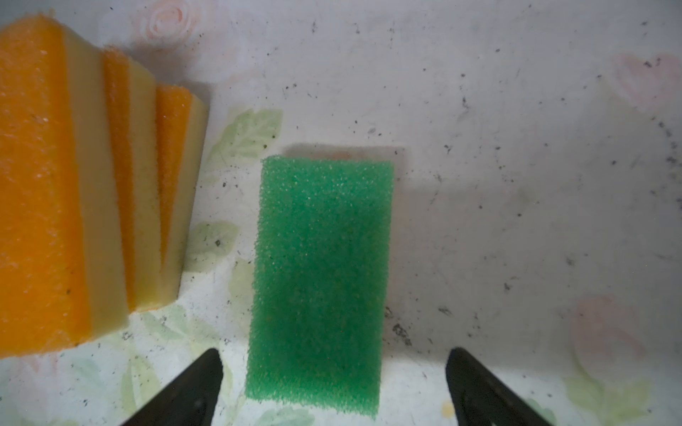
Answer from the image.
**Planning a pinch grasp on the green-topped sponge at x=320, y=274: how wide is it? Report lengths in cm. No need to be exact. Spell it out.**
seven centimetres

**Estimate depth: the green-topped sponge at x=320, y=274. Report lengths in cm. No need to be exact. Spell it out.**
twelve centimetres

